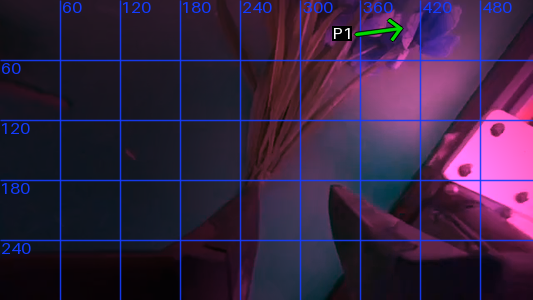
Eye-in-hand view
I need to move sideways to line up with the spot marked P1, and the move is 6.2cm to the right.
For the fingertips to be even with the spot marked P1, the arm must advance 6.8cm.
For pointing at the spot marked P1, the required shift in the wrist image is up.
